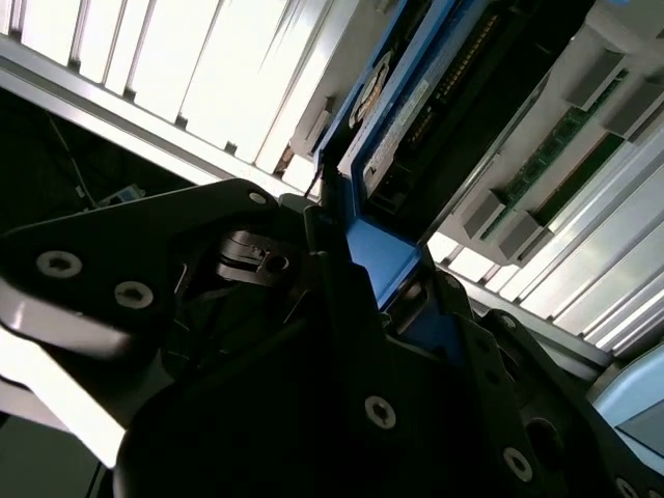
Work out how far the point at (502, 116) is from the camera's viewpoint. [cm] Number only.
11.3

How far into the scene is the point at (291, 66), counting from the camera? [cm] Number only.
27.8

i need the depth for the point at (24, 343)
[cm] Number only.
6.3

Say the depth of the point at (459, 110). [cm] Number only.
11.7

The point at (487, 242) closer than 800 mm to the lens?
Yep.

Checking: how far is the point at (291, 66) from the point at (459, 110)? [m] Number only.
0.192

